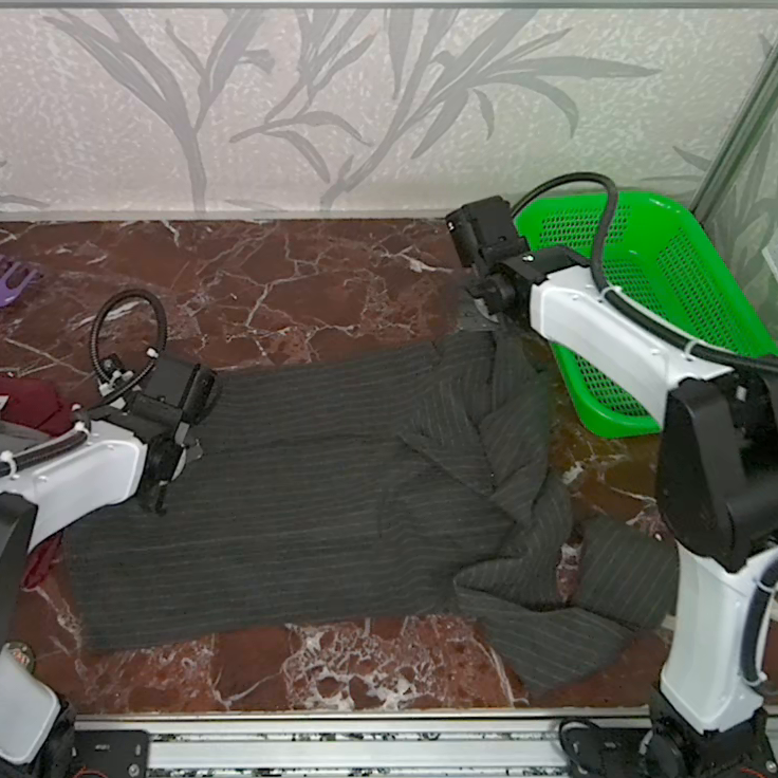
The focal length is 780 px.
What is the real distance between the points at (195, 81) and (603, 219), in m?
0.611
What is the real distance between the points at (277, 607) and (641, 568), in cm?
40.2
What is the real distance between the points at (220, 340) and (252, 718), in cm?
47.9
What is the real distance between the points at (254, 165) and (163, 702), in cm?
75.1
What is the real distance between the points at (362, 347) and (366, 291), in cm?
10.0
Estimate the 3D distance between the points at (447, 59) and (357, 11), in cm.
15.0
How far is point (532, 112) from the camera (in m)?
1.152
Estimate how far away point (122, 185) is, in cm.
125.0
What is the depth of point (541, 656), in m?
0.793
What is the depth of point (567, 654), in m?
0.793
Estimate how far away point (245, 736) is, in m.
0.790
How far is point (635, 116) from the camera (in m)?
1.157
